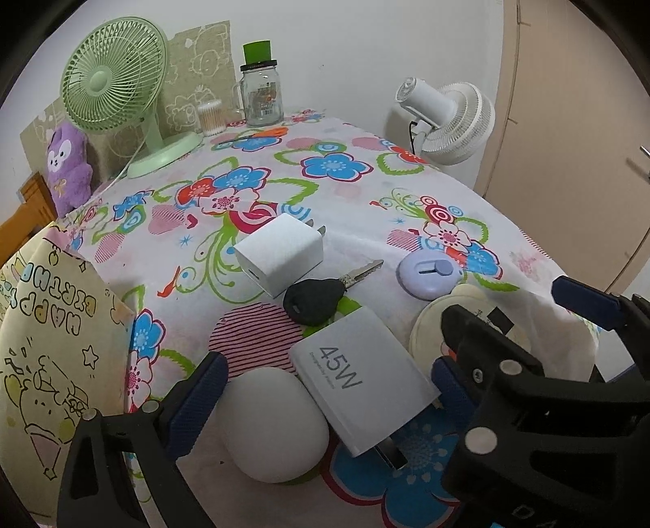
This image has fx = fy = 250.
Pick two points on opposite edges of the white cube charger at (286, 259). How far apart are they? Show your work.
True span ≈ 4.2 cm
Endpoints: (261, 227), (301, 277)
Span in the image = √((301 - 261)² + (277 - 227)²) = 64 px
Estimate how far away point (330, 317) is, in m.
0.144
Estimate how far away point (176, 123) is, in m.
0.412
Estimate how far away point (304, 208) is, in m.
0.205
